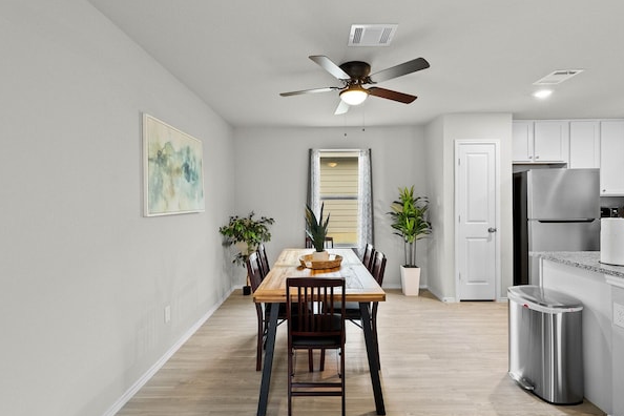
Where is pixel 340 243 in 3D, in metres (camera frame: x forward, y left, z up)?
(5.74, -0.48, -0.58)

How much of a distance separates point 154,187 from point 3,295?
146 centimetres

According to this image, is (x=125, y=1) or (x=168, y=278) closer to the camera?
(x=125, y=1)

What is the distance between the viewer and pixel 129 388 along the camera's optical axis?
8.19ft

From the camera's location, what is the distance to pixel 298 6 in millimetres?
2137

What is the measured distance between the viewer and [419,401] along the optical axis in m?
2.44

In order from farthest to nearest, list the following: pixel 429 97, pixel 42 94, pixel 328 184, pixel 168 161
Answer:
pixel 328 184 > pixel 429 97 > pixel 168 161 > pixel 42 94

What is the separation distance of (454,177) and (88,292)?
4.35 meters

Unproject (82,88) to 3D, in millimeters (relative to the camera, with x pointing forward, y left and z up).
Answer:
(2025, 1333, 693)

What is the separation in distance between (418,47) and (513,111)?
267cm

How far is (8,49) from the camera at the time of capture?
155cm

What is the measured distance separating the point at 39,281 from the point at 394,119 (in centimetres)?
454

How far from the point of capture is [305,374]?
280cm

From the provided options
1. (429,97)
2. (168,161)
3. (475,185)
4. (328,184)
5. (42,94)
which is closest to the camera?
(42,94)

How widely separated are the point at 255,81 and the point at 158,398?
2.82 meters

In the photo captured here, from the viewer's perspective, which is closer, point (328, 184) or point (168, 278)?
point (168, 278)

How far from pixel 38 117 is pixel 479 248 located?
4.86 metres

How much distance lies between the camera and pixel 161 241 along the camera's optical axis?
304 centimetres

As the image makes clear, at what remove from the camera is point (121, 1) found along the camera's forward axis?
206 centimetres

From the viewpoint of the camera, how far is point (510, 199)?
474 centimetres

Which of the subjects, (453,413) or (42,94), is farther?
(453,413)

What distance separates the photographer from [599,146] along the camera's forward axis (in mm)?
5051

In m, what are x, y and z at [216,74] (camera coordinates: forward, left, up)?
(3.23, 0.88, 1.25)
